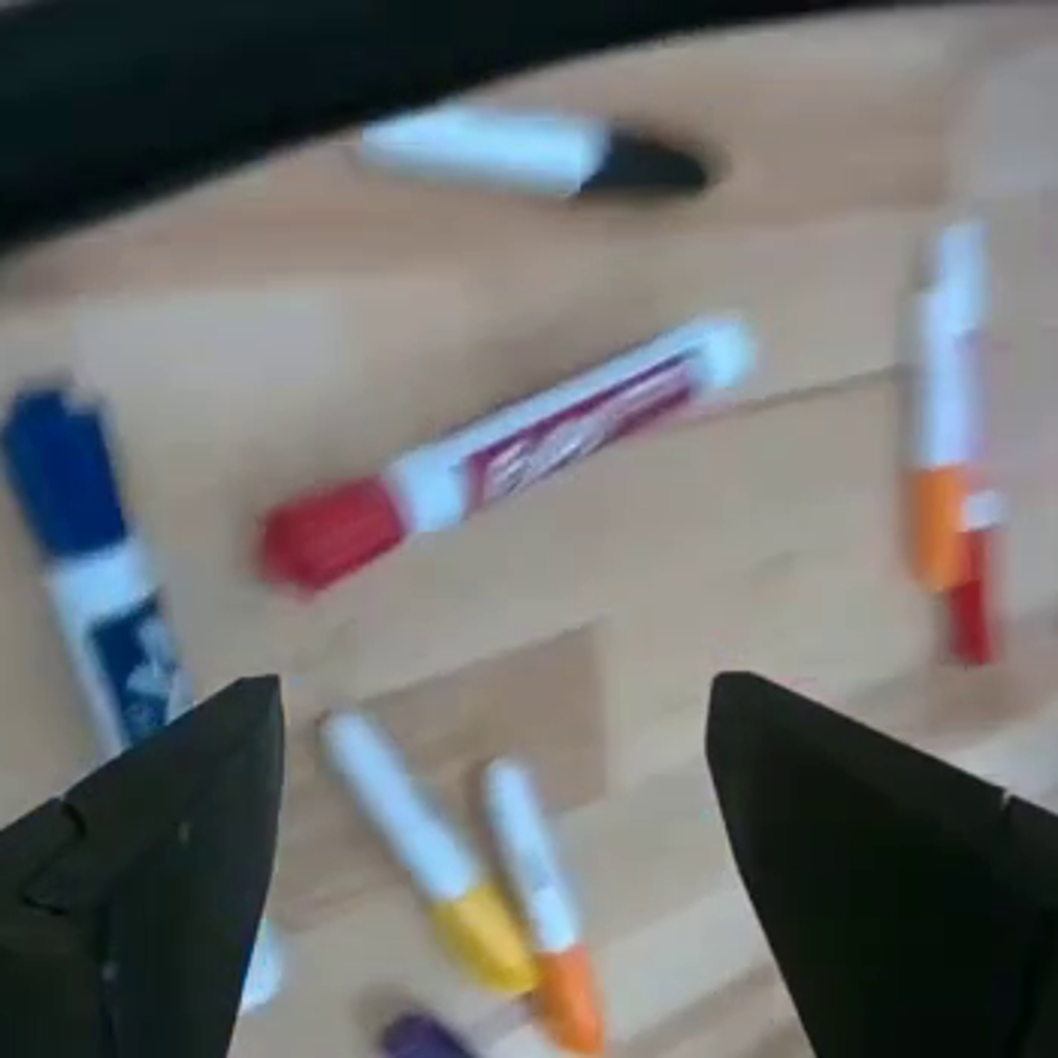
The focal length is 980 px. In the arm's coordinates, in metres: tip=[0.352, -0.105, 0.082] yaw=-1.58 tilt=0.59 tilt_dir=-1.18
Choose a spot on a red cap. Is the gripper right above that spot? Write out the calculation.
Red cap: at (334, 527)
Where the gripper would land: (218, 598)
Offset right in the image ~ 0.017 m
Offset up in the image ~ 0.014 m
Image right, in the arm's axes = (cos(yaw), sin(yaw)) = (cos(-1.58), sin(-1.58)) = (-0.009, -1.000)
Image up, in the arm's axes = (-sin(yaw), cos(yaw)) = (1.000, -0.009)
Move = offset right * image right + offset up * image up = 0.017 * (-0.009, -1.000) + 0.014 * (1.000, -0.009) = (0.014, -0.017) m
Goal = tip + move = (0.352, -0.105) + (0.014, -0.017) = (0.366, -0.122) m
Distance to move = sqrt(0.014**2 + (-0.017)**2) = 0.022 m
Lined up (within 0.02 m)? 0.022 >= 0.02, so no
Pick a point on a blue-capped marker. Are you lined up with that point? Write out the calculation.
Blue-capped marker: at (52, 439)
Where the gripper would land: (218, 598)
Offset right in the image ~ -0.031 m
Offset up in the image ~ 0.031 m
Image right, in the arm's axes = (cos(yaw), sin(yaw)) = (cos(-1.58), sin(-1.58)) = (-0.009, -1.000)
Image up, in the arm's axes = (-sin(yaw), cos(yaw)) = (1.000, -0.009)
Move = offset right * image right + offset up * image up = -0.031 * (-0.009, -1.000) + 0.031 * (1.000, -0.009) = (0.031, 0.031) m
Goal = tip + move = (0.352, -0.105) + (0.031, 0.031) = (0.383, -0.074) m
Distance to move = sqrt(0.031**2 + 0.031**2) = 0.044 m
Lined up (within 0.02 m)? 0.044 >= 0.02, so no
